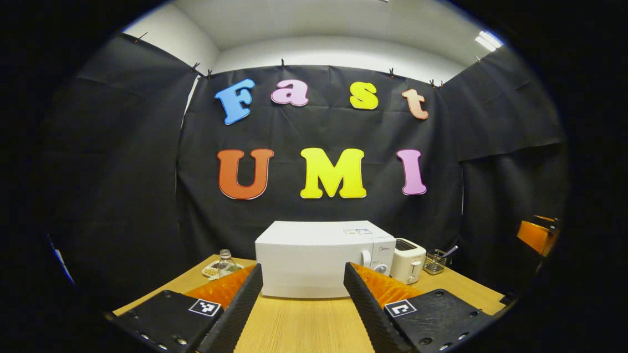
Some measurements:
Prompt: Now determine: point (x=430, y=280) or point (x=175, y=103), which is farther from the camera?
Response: point (x=175, y=103)

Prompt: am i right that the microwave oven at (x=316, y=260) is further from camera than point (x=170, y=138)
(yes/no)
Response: no

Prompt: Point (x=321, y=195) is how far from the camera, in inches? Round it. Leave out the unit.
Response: 35

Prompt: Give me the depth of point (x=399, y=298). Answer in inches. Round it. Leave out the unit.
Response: 3

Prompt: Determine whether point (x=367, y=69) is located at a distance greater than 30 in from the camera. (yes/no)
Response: yes

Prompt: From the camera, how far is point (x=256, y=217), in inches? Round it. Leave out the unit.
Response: 33

